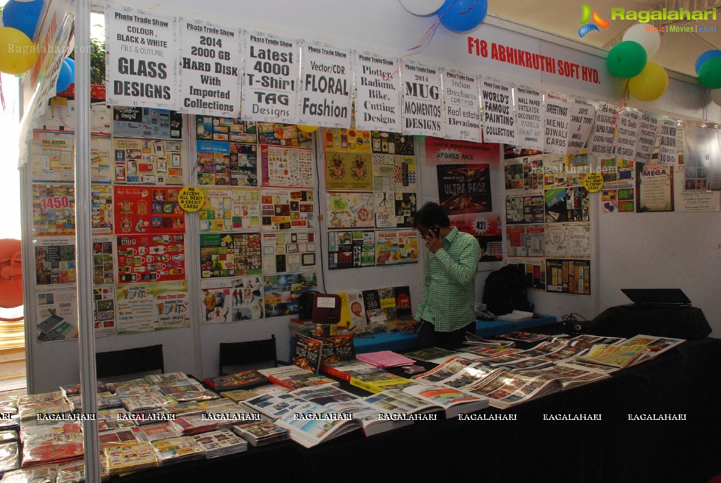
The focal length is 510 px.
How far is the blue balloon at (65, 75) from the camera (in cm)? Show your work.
Opposite edges: (69, 58), (59, 92)
Real size ≈ 18.8 cm
Size in pixels = √((69 - 59)² + (92 - 58)²) = 35 px
Distance = focal length · real size / size in pixels = 510 · 18.8 / 35 = 273.9 cm
